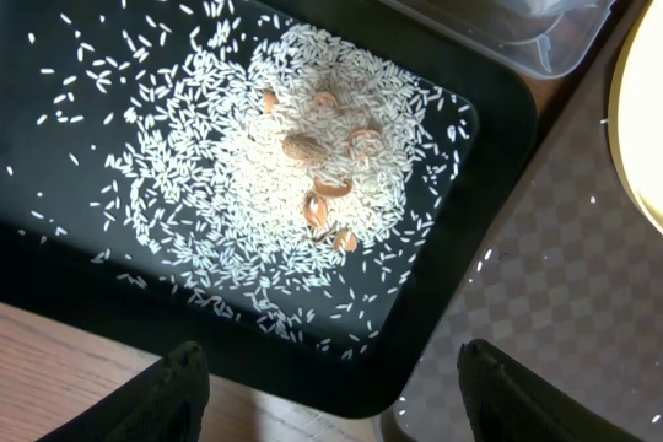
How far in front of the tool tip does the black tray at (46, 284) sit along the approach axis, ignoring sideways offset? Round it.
~10 cm
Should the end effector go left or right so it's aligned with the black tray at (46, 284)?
left
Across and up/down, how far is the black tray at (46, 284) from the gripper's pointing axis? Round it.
left: 15 cm, down: 5 cm
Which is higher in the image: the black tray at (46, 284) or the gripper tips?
the black tray at (46, 284)
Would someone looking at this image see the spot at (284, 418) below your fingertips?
yes
